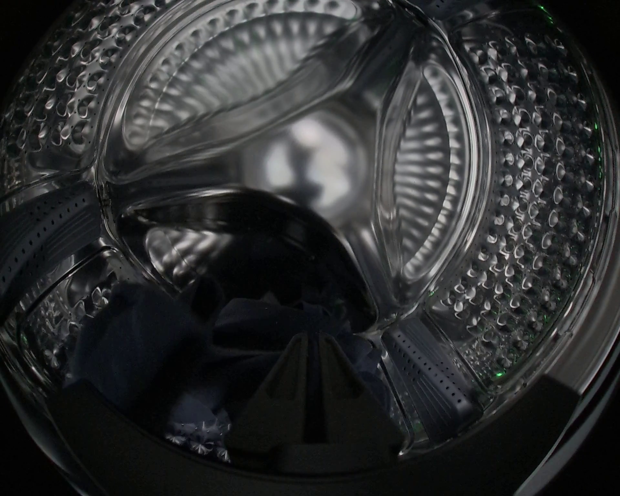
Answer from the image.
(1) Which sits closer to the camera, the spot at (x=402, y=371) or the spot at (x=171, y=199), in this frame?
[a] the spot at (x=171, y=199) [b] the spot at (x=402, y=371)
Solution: a
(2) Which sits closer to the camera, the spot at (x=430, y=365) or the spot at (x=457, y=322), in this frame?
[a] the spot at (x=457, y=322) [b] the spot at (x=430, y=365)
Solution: b
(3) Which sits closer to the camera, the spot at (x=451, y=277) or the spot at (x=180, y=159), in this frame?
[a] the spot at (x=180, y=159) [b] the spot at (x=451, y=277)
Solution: a
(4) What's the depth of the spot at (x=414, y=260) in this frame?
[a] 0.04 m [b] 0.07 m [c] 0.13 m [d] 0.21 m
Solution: d
